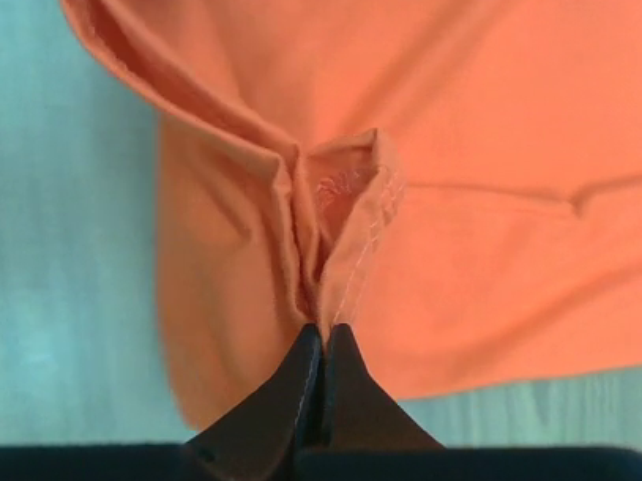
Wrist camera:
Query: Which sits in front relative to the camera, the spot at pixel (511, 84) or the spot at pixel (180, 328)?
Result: the spot at pixel (180, 328)
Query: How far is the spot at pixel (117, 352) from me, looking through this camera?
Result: 228 millimetres
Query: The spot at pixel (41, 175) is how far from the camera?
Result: 218 millimetres
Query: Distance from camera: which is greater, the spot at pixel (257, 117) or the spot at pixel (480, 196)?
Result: the spot at pixel (480, 196)
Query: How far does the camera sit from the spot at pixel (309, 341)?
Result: 132 millimetres
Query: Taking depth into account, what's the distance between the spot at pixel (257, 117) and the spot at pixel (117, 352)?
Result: 99 millimetres
